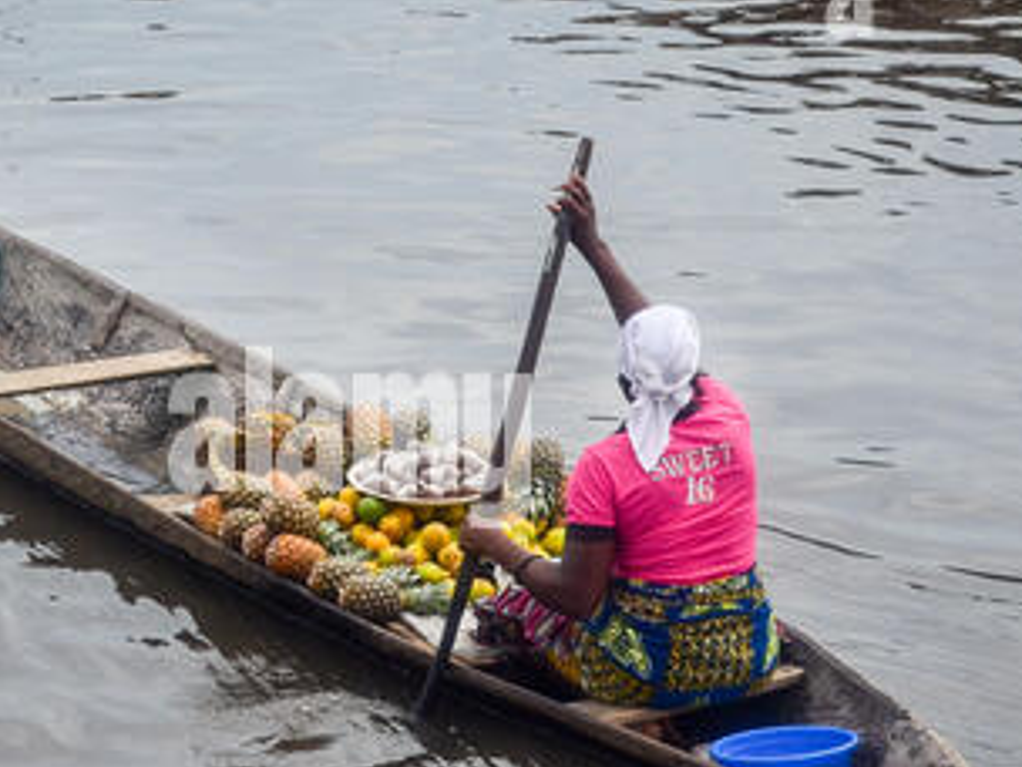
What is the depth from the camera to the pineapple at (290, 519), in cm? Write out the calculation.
Opposite edges: (259, 511), (320, 519)
True size across the view ≈ 23.2 cm
Size in the image = √((320 - 259)² + (519 - 511)²) = 62 px
Focal length ≈ 1760 px
Depth = focal length × true size / size in the image = 1760 × 23.2 / 62 = 658.6 cm
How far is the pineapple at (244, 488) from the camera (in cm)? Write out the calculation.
Opposite edges: (216, 492), (272, 492)
True size across the view ≈ 22.3 cm
Size in the image = 272 - 216 = 56 px
Depth = focal length × true size / size in the image = 1760 × 22.3 / 56 = 700.9 cm
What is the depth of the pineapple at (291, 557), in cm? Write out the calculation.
Opposite edges: (269, 542), (324, 560)
True size across the view ≈ 21.5 cm
Size in the image = √((324 - 269)² + (560 - 542)²) = 58 px
Depth = focal length × true size / size in the image = 1760 × 21.5 / 58 = 652.4 cm
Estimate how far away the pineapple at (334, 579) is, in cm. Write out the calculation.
Opposite edges: (315, 593), (352, 557)
True size across the view ≈ 19.1 cm
Size in the image = √((352 - 315)² + (593 - 557)²) = 52 px
Depth = focal length × true size / size in the image = 1760 × 19.1 / 52 = 646.5 cm
